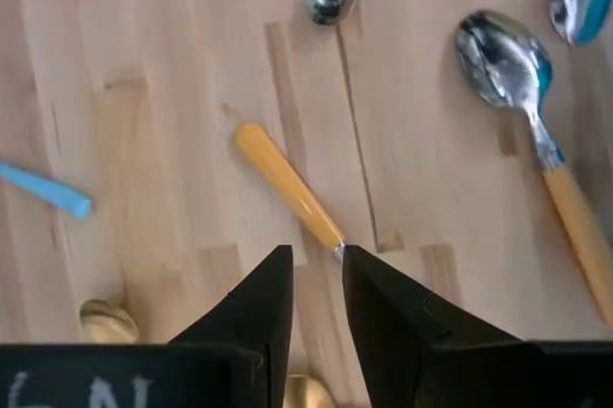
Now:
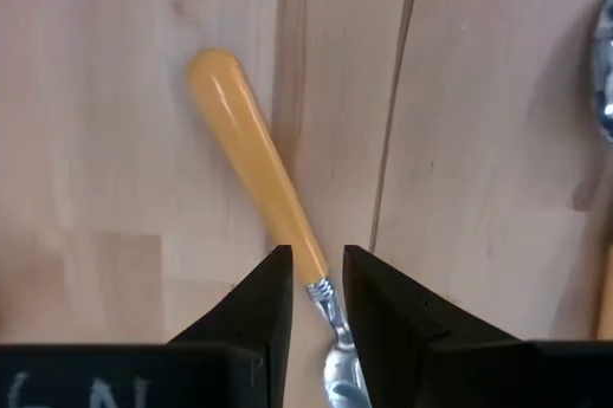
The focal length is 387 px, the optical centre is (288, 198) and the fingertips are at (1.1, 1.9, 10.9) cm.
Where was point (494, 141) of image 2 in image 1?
[427, 129]
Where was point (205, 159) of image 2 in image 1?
[255, 187]
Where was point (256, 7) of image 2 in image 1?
[265, 98]
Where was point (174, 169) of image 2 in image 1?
[238, 198]
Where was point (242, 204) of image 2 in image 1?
[282, 209]
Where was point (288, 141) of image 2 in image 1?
[300, 166]
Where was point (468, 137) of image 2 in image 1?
[409, 132]
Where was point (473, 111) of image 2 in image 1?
[406, 115]
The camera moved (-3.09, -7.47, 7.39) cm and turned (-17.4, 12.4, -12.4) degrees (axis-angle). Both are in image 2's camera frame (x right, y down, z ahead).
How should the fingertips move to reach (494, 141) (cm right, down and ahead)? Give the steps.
In image 1: (427, 129)
Lens distortion: small
Corrected for the turn = (427, 129) rotated by (17.4, -12.4, 12.4) degrees = (371, 31)
Disparity in x = 371 − 494 = -123 px
Pixels from centre = 371 − 288 = 83 px
Depth = (focal length × move right − pixels from centre × move ahead) / disparity = (387 × (-3.09) − 83 × 7.39) / (-123) = (-1195.83 − 613.37) / (-123) = -1809.2 / (-123) = 14.7 cm
Right of the camera = (x − centre x) × depth / focal length = (494 − 288) × 14.7 / 387 = 7.8 cm
Down from the camera = (y − centre y) × depth / focal length = (141 − 198) × 14.7 / 387 = -2.2 cm
From the fingertips = (right, down, depth) − fingertips = (7.8, -2.2, 14.7) − (1.1, 1.9, 10.9) = (6.7, -4.1, 3.8) cm
Between the fingers? no
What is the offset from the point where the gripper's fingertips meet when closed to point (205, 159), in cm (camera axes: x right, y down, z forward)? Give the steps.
In image 1: (255, 187)
Lens distortion: small
Corrected for the turn = (255, 187) rotated by (17.4, -12.4, 12.4) degrees = (180, 44)
Disparity in y = 44 − 159 = -115 px
Pixels from centre = 44 − 198 = -154 px
Depth = (focal length × move down − pixels from centre × move ahead) / disparity = (387 × (-7.47) − (-154) × 7.39) / (-115) = (-2890.89 − (-1138.06)) / (-115) = -1752.83 / (-115) = 15.2 cm
Right of the camera = (x − centre x) × depth / focal length = (205 − 288) × 15.2 / 387 = -3.3 cm
Down from the camera = (y − centre y) × depth / focal length = (159 − 198) × 15.2 / 387 = -1.5 cm
From the fingertips = (right, down, depth) − fingertips = (-3.3, -1.5, 15.2) − (1.1, 1.9, 10.9) = (-4.4, -3.4, 4.3) cm
Between the fingers? no
